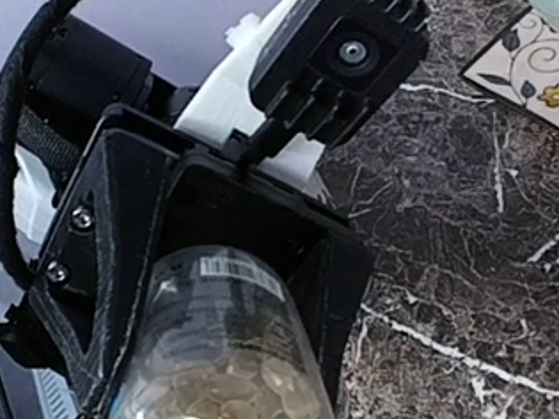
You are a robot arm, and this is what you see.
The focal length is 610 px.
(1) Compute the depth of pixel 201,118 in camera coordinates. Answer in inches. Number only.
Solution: 8.0
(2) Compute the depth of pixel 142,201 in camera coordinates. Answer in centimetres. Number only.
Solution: 16.0
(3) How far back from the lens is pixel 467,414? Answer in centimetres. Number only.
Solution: 38.4
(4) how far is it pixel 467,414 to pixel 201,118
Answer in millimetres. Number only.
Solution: 293
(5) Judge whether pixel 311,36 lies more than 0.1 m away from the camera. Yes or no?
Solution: Yes
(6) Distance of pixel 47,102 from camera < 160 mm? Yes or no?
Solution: No
